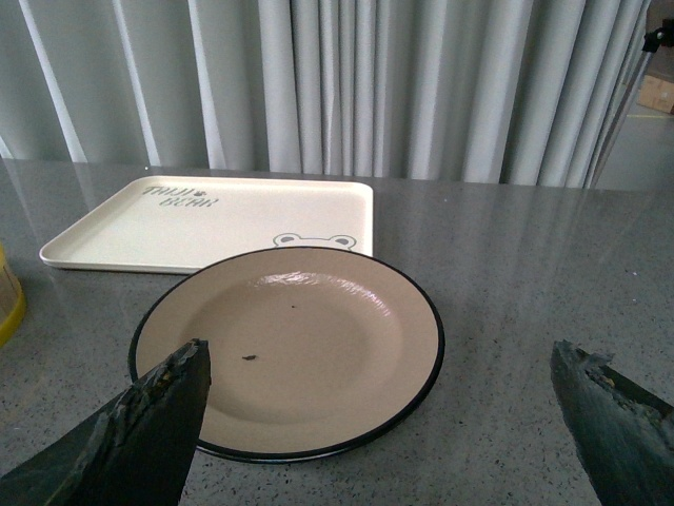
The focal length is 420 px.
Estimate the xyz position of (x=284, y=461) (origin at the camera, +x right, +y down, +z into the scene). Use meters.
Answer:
(-0.028, 0.107, 0.221)

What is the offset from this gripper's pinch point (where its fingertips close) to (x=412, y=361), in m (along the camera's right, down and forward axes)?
(0.044, 0.049, 0.191)

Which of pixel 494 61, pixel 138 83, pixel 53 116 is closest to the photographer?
pixel 494 61

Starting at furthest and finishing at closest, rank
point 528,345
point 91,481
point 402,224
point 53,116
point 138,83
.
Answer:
1. point 53,116
2. point 138,83
3. point 402,224
4. point 528,345
5. point 91,481

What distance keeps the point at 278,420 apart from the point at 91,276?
0.969ft

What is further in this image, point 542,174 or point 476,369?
point 542,174

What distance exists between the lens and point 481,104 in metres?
0.66

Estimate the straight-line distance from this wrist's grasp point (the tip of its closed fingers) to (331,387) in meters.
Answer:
0.21

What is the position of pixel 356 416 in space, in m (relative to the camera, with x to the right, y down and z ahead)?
(0.012, 0.097, 0.257)

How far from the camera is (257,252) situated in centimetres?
39.3

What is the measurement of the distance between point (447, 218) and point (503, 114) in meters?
0.21

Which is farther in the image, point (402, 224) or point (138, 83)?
point (138, 83)

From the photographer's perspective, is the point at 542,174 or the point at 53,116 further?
the point at 53,116

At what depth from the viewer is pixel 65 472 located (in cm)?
6.0

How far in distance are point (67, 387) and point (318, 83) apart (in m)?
0.53

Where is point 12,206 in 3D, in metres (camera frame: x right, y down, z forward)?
(-0.480, -0.077, 0.613)

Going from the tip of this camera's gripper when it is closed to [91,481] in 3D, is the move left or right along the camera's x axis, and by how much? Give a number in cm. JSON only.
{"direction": "left", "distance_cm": 4.3}

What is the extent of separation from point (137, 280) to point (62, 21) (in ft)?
1.65

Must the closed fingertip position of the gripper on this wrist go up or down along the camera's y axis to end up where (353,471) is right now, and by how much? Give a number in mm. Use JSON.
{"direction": "down", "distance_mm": 112}

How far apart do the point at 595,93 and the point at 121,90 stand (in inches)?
30.27

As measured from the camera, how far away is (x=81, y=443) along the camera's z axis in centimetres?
6.5

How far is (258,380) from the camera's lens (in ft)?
1.03

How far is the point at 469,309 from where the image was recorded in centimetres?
40.7

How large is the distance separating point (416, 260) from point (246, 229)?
0.724 ft

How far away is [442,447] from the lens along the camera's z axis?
0.28 metres

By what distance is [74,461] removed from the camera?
6.2cm

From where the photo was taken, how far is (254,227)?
1.806ft
